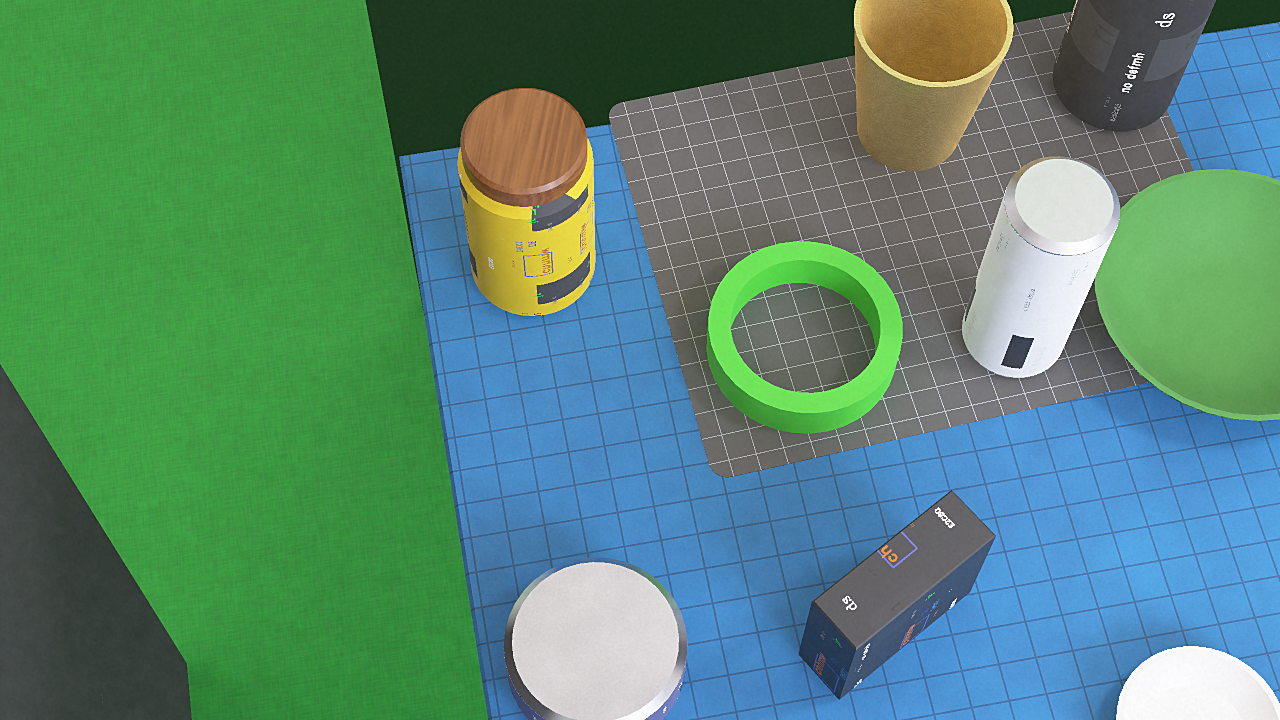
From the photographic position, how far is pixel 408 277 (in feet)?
6.239

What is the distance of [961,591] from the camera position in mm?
934

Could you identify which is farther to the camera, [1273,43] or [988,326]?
[1273,43]

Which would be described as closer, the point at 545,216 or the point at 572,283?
the point at 545,216

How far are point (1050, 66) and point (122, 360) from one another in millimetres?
1062

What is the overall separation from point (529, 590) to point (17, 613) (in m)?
0.388

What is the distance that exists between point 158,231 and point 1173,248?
1.167m

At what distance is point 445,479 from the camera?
1.806 metres

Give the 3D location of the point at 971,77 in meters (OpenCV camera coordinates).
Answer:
(0.164, -0.140, 0.973)

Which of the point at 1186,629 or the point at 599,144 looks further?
the point at 599,144

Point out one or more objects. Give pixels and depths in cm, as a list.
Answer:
- box (894, 594): 87.3 cm
- cup (929, 52): 105.8 cm

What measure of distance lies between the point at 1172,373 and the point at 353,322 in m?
1.035

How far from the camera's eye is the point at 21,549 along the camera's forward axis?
1.179m

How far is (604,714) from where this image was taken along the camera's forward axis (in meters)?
0.888

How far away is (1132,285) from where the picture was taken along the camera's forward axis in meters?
1.019

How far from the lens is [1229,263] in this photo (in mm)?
1033

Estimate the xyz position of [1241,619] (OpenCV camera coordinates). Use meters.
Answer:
(0.291, 0.126, 0.949)

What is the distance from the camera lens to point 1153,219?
1.024m
